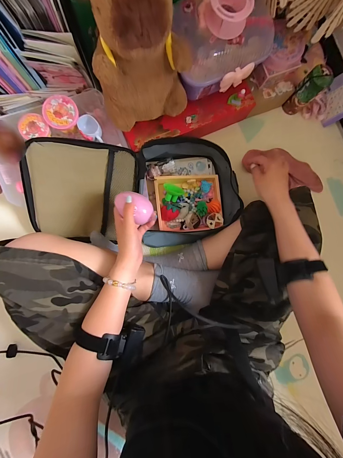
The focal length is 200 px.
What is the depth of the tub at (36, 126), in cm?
41.9
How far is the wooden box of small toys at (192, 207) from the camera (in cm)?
52.7
